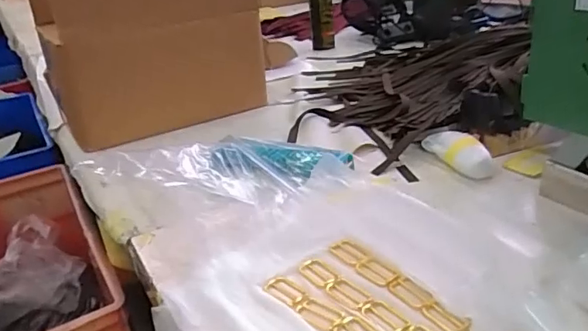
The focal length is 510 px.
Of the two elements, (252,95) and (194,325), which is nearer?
(194,325)

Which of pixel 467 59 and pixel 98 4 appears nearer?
pixel 98 4

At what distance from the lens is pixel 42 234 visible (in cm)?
152.9

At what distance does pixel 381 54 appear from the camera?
1.313 m

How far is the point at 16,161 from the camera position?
176.4cm

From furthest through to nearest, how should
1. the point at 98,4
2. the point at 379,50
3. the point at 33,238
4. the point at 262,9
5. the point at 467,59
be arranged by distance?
1. the point at 262,9
2. the point at 33,238
3. the point at 379,50
4. the point at 467,59
5. the point at 98,4

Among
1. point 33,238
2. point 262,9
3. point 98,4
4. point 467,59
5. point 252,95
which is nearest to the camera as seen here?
point 98,4

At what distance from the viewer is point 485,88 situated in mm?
768

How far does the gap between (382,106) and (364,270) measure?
47.8 cm

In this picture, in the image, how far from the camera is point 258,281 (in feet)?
1.748

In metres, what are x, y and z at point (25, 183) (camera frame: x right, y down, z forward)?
(-0.871, 0.059, 1.658)

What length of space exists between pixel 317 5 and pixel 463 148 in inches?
34.28

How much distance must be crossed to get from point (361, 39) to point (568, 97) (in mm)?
1154

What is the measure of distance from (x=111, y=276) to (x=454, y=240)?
79.8 cm

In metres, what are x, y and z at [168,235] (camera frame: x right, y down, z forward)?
(-0.156, 0.087, 0.636)

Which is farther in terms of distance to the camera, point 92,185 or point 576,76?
point 92,185

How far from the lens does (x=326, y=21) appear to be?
1435 mm

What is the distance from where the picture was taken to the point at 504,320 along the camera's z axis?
1.308ft

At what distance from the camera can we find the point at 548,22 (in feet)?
1.417

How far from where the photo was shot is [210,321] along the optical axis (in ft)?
1.560

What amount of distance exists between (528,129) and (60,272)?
1.307 meters

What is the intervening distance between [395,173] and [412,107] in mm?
185

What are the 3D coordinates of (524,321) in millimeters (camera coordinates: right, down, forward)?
(173, 117, 384)
